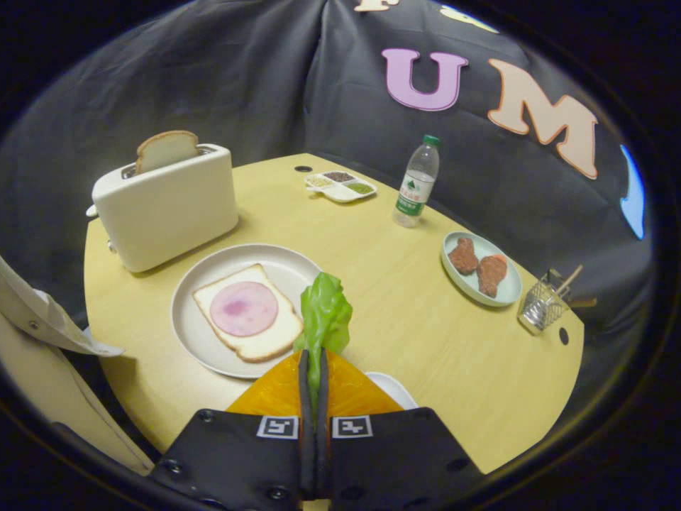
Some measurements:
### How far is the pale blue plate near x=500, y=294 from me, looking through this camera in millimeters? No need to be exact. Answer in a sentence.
From the lens, the pale blue plate near x=500, y=294 is about 366 millimeters away.

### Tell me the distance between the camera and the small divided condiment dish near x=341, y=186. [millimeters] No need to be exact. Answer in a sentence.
The small divided condiment dish near x=341, y=186 lies at roughly 556 millimeters from the camera.

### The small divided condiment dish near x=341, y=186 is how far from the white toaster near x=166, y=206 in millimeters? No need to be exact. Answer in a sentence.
The 3D distance between the white toaster near x=166, y=206 and the small divided condiment dish near x=341, y=186 comes to 410 millimeters.

